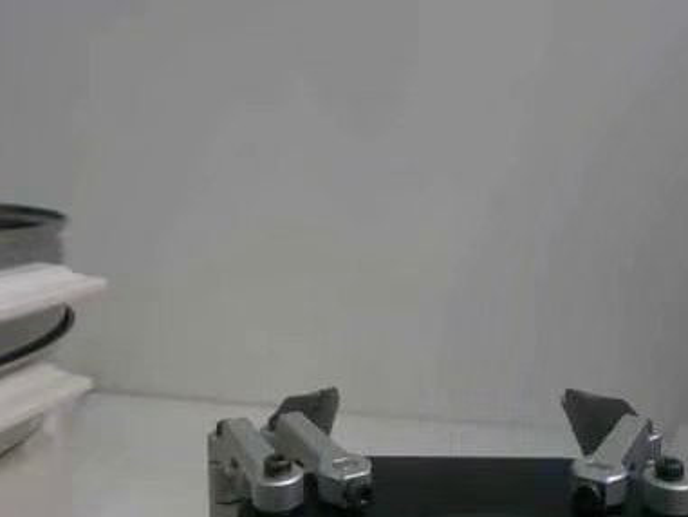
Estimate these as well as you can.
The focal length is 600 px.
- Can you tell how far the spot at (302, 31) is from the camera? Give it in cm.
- 61.4 centimeters
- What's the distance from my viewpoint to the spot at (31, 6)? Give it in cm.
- 67.4 centimeters
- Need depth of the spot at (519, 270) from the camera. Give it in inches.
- 23.7 inches
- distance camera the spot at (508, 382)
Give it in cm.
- 62.4 centimeters
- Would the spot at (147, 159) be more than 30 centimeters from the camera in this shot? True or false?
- true
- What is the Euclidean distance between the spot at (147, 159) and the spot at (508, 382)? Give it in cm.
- 45.3 centimeters
